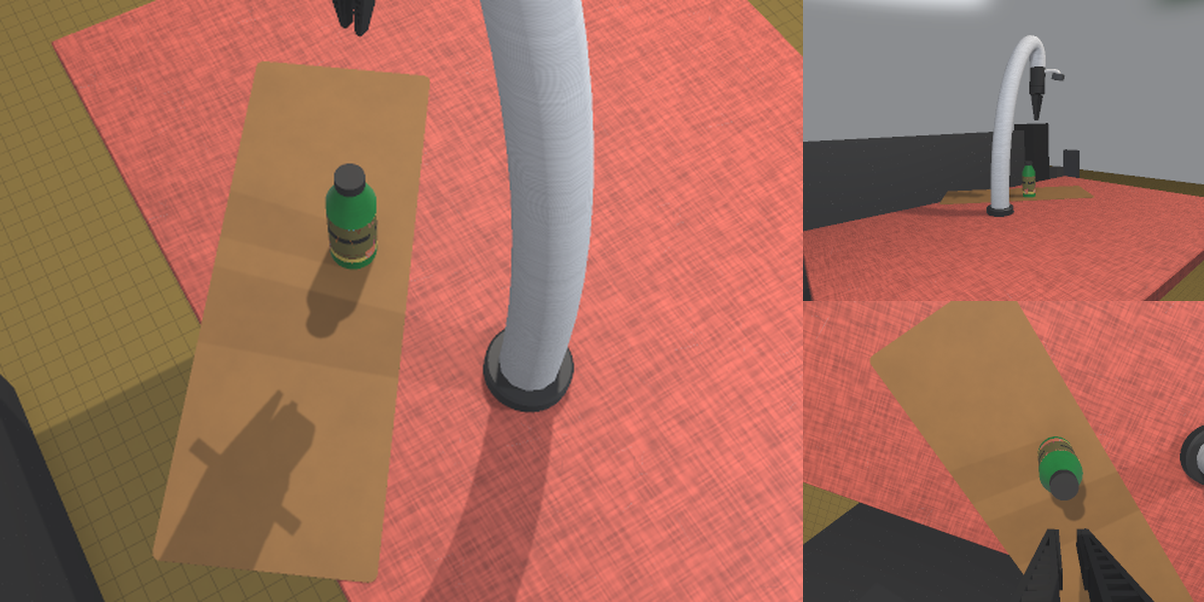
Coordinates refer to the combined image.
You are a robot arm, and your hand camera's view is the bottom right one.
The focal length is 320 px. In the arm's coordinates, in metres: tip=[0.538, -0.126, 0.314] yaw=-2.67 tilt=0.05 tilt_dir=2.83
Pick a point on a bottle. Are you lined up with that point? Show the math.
Bottle: pixel (1059, 468)
Spot straight below the gripper: (1045, 431)
Gap right in the image ≈ 0.011 m
Gap up in the image ≈ -0.018 m
Image right, in the arm's axes = (cos(yaw), sin(yaw)) = (cos(-2.67), sin(-2.67)) = (-0.891, -0.454)
Image up, in the arm's axes = (-sin(yaw), cos(yaw)) = (0.454, -0.891)
Move = gap right × image right + gap up × image up = 0.011 × (-0.891, -0.454) + (-0.018) × (0.454, -0.891) = (-0.018, 0.011) m
New position = tip + move = (0.538, -0.126) + (-0.018, 0.011) = (0.520, -0.115) m
Length of the move = √((-0.018)² + 0.011²) = 0.021 m
Lined up (within 0.02 m)? 0.021 ≥ 0.02, so no
